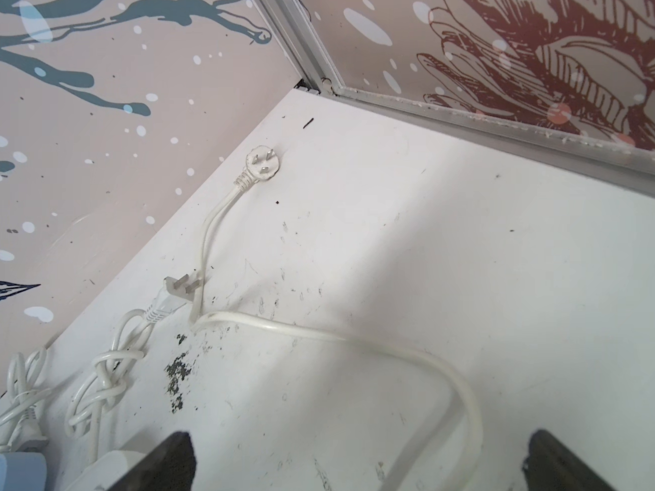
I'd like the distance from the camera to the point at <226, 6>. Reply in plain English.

In camera coordinates, the point at <226, 6> has a depth of 0.424 meters.

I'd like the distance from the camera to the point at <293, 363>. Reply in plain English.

In camera coordinates, the point at <293, 363> has a depth of 0.230 meters.

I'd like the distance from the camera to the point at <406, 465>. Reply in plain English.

In camera coordinates, the point at <406, 465> has a depth of 0.160 meters.

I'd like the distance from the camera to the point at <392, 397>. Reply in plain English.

In camera coordinates, the point at <392, 397> has a depth of 0.181 meters.

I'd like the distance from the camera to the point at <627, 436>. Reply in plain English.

In camera coordinates, the point at <627, 436> has a depth of 0.121 meters.

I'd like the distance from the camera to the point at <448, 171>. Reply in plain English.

In camera coordinates, the point at <448, 171> has a depth of 0.243 meters.

